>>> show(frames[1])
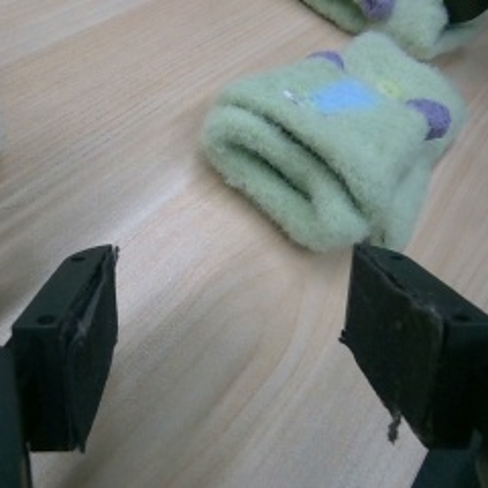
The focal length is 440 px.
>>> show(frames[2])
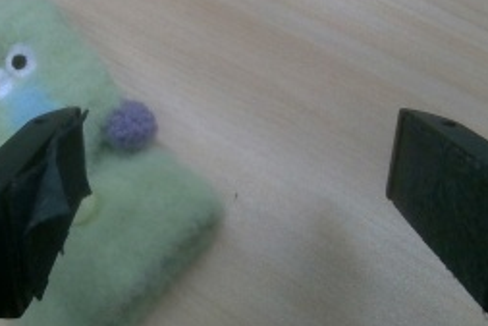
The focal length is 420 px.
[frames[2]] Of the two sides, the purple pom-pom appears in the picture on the left.
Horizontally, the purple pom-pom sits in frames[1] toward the right.
